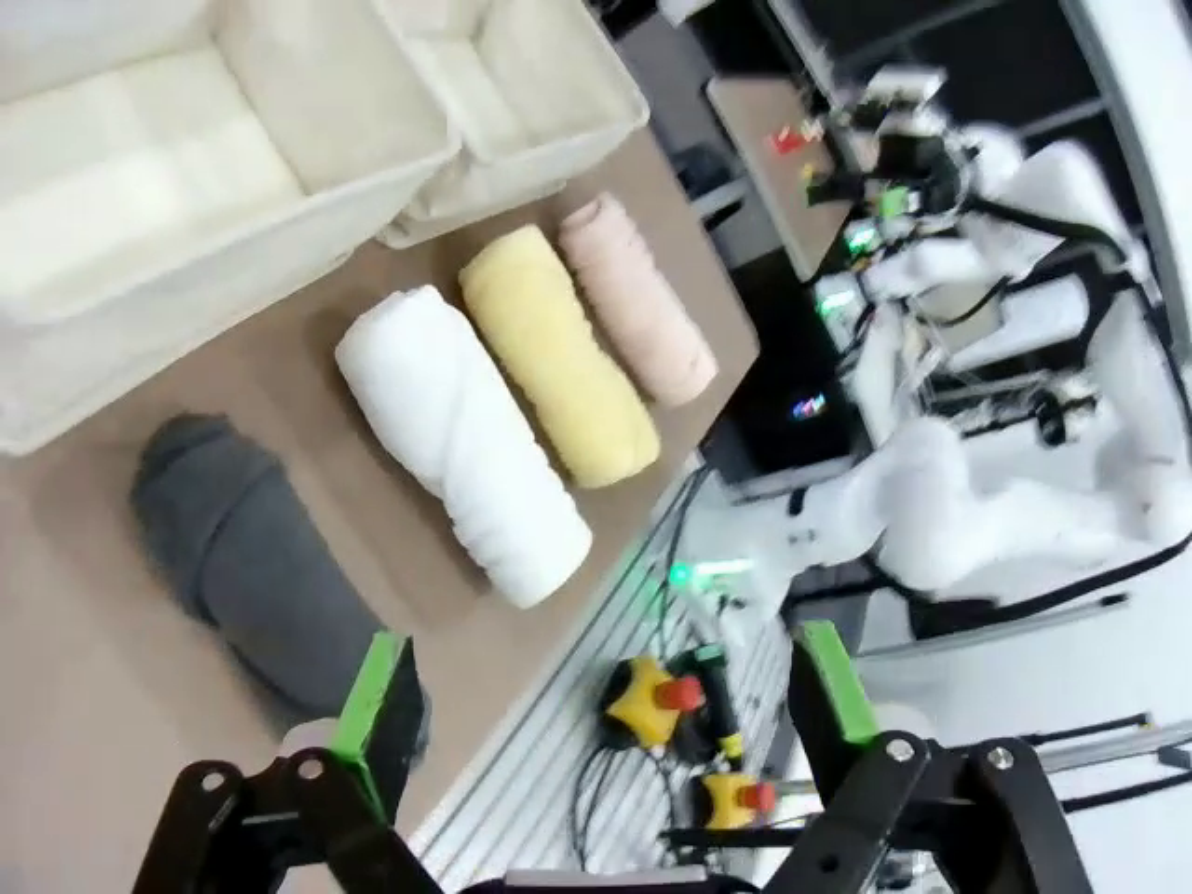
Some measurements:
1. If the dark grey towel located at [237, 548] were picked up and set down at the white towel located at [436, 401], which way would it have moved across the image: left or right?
right
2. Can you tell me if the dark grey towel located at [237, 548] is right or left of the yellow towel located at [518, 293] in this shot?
left
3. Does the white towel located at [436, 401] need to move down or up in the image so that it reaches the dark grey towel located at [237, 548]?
down
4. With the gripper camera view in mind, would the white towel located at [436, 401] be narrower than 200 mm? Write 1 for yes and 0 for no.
1
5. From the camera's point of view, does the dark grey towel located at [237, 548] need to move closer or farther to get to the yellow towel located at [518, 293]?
farther
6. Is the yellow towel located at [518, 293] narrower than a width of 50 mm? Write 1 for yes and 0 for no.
0
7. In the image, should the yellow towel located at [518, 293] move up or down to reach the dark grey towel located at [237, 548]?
down
